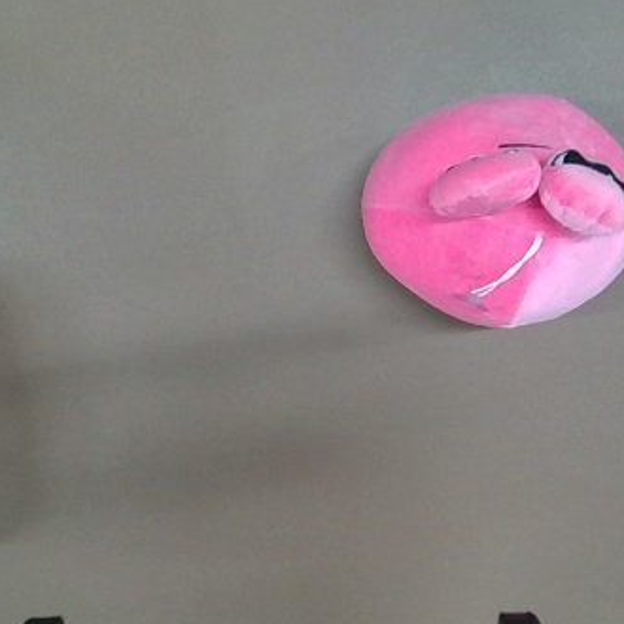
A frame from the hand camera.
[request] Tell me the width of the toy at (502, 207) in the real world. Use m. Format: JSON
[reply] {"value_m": 0.165}
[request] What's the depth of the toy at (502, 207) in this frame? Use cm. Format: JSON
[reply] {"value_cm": 41.2}
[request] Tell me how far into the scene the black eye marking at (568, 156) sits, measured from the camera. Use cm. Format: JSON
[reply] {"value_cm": 42.0}
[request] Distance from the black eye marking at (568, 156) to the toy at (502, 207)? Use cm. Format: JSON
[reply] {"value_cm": 5.2}
